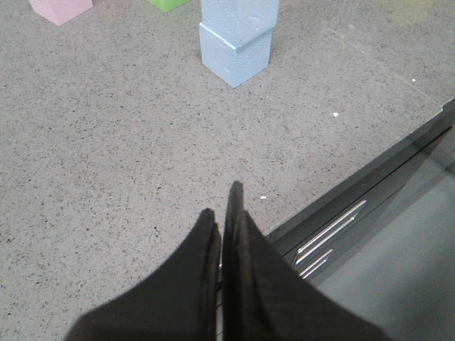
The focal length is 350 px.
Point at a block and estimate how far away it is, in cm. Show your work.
Position in the image: (236, 64)
Endpoints: (202, 53), (268, 59)
Apparent span = sqrt((268 - 202)^2 + (59 - 53)^2) = 66 px
Actual span ≈ 8.1 cm
Distance from the camera = focal length * actual span / apparent span = 350 * 8.1 / 66 = 43.0 cm
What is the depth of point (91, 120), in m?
0.39
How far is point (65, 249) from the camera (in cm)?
30.8
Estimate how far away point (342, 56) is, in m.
0.45
